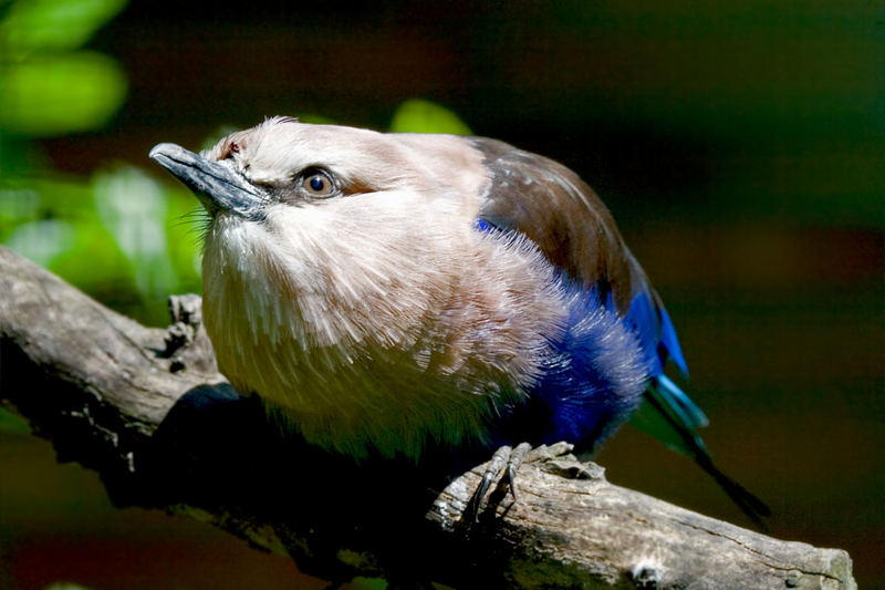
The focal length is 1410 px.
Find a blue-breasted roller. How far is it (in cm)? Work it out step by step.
Location: (429, 295)
Endpoints: (151, 153), (766, 511)
Size in pixels = √((766 − 151)² + (511 − 153)²) = 712 px
Physical size ≈ 21.0 cm
Depth = focal length × physical size / size in pixels = 1410 × 21.0 / 712 = 41.6 cm
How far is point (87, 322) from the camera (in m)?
0.455
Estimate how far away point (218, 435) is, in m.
0.448
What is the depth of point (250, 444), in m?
0.444
